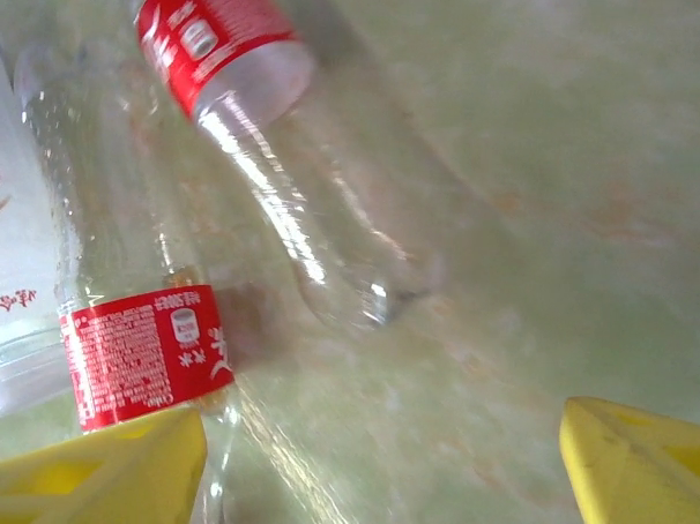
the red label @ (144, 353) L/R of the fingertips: Left.
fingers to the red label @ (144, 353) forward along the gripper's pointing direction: 2.8 in.
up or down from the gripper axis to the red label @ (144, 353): Down.
